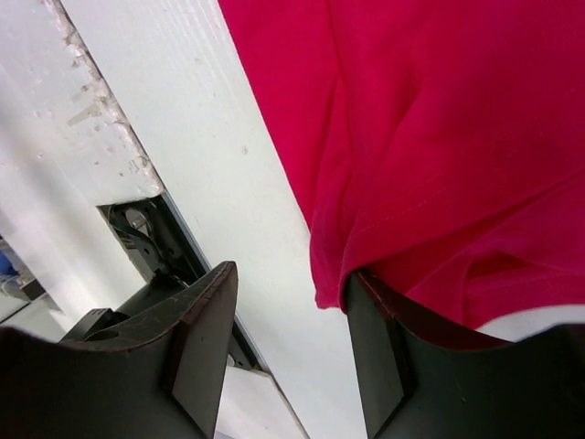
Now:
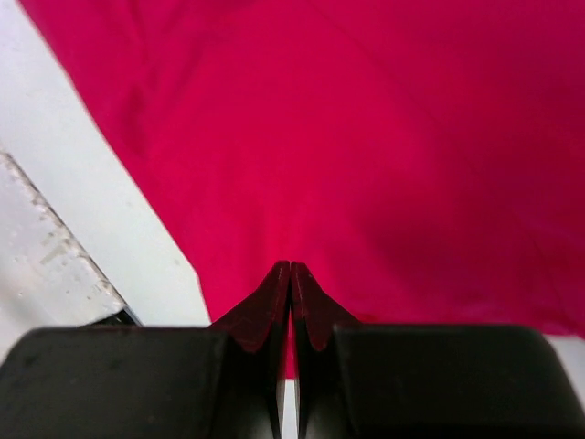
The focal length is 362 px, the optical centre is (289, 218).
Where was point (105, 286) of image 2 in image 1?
[144, 164]
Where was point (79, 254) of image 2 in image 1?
[118, 120]
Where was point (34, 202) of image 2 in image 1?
[67, 40]
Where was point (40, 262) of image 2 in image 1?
[67, 122]
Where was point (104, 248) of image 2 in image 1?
[152, 116]
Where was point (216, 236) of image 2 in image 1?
[318, 123]
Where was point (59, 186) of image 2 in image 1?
[105, 21]
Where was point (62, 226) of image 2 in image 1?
[100, 79]
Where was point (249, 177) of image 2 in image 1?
[405, 42]
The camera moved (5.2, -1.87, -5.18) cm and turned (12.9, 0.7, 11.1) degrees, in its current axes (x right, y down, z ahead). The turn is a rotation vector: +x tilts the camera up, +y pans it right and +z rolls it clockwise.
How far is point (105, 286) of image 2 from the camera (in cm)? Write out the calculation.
Match in image 1: (144, 164)
Lens distortion: small
Without the rotation = (144, 164) rotated by (-12.9, -0.7, -11.1) degrees = (139, 275)
Disparity in x = 139 − 105 = 34 px
Pixels from centre = 139 − 289 = -150 px
Depth = (focal length × move right − pixels from centre × move ahead) ÷ disparity = (362 × 5.2 − (-150) × (-5.18)) ÷ 34 = (1882.4 − 777) ÷ 34 = 1105.4 ÷ 34 = 32.5 cm
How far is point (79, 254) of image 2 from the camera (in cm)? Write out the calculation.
Match in image 1: (118, 120)
Lens distortion: small
Without the rotation = (118, 120) rotated by (-12.9, -0.7, -11.1) degrees = (109, 237)
Disparity in x = 109 − 79 = 30 px
Pixels from centre = 109 − 289 = -180 px
Depth = (focal length × move right − pixels from centre × move ahead) ÷ disparity = (362 × 5.2 − (-180) × (-5.18)) ÷ 30 = (1882.4 − 932.4) ÷ 30 = 950 ÷ 30 = 31.7 cm
